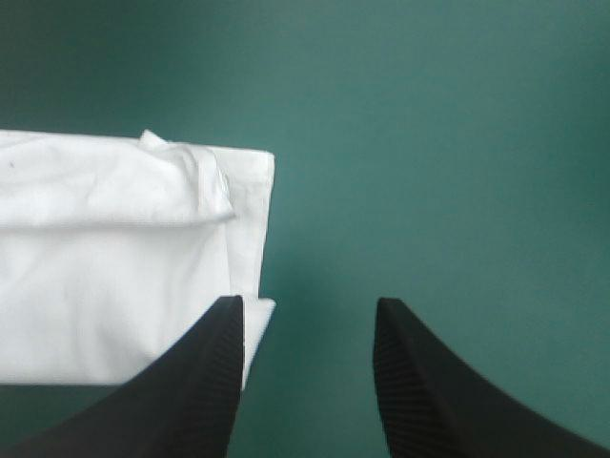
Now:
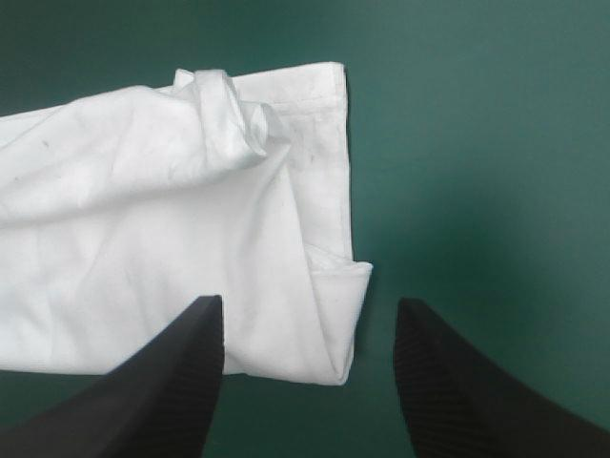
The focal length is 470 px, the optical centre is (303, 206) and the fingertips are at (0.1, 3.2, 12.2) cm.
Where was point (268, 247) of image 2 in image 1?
[200, 281]
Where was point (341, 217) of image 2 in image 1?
[255, 264]
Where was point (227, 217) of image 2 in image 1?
[173, 253]
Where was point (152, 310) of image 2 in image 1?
[85, 323]
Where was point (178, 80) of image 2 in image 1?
[148, 140]
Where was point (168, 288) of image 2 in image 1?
[108, 306]
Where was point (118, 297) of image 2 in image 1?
[49, 309]
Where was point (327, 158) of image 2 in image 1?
[251, 220]
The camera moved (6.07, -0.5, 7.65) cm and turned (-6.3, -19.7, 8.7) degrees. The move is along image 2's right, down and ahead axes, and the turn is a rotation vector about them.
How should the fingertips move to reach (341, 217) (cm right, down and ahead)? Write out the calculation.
In image 1: (255, 264)
Lens distortion: small
Corrected for the turn = (255, 264) rotated by (6.3, 19.7, -8.7) degrees = (424, 207)
Parallax in x = 424 - 341 = 83 px
Pixels from centre = 424 - 303 = 121 px
Depth = (focal length * move right - pixels from centre * move ahead) / parallax = (470 * 6.07 - 121 * 7.65) / 83 = (2852.9 - 925.65) / 83 = 1927.25 / 83 = 23.2 cm
Right of the camera = (x - centre x) * depth / focal length = (341 - 303) * 23.2 / 470 = 1.9 cm
Down from the camera = (y - centre y) * depth / focal length = (217 - 206) * 23.2 / 470 = 0.5 cm
From the fingertips = (right, down, depth) - fingertips = (1.9, 0.5, 23.2) - (0.1, 3.2, 12.2) = (1.8, -2.7, 11.0) cm
Between the fingers? no
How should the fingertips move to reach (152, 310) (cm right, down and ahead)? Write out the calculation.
In image 1: (85, 323)
Lens distortion: small
Corrected for the turn = (85, 323) rotated by (6.3, 19.7, -8.7) degrees = (276, 278)
Parallax in x = 276 - 152 = 124 px
Pixels from centre = 276 - 303 = -27 px
Depth = (focal length * move right - pixels from centre * move ahead) / parallax = (470 * 6.07 - (-27) * 7.65) / 124 = (2852.9 - (-206.55)) / 124 = 3059.45 / 124 = 24.7 cm
Right of the camera = (x - centre x) * depth / focal length = (152 - 303) * 24.7 / 470 = -7.9 cm
Down from the camera = (y - centre y) * depth / focal length = (310 - 206) * 24.7 / 470 = 5.5 cm
From the fingertips = (right, down, depth) - fingertips = (-7.9, 5.5, 24.7) - (0.1, 3.2, 12.2) = (-8.0, 2.3, 12.5) cm
Between the fingers? no
